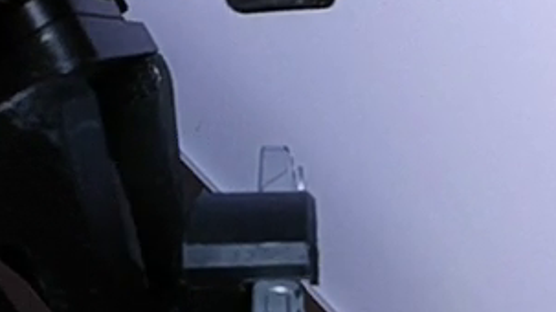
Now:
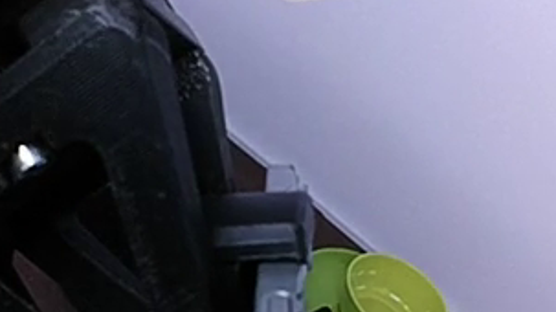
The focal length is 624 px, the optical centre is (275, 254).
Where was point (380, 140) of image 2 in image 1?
[373, 225]
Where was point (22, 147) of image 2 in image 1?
moved
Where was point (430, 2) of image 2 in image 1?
[442, 99]
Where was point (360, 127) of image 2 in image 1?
[354, 209]
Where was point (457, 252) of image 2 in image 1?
out of view
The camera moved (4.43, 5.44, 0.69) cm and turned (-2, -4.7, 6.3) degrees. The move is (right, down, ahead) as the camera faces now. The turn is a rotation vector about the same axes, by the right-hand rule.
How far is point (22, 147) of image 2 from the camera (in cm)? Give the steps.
Match in image 1: it moved, so can't triangulate
Estimated depth ≈ 8.2 cm
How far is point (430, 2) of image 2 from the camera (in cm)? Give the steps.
Match in image 1: (442, 99)
Lens distortion: too large to triangulate
Estimated depth ≈ 58.8 cm
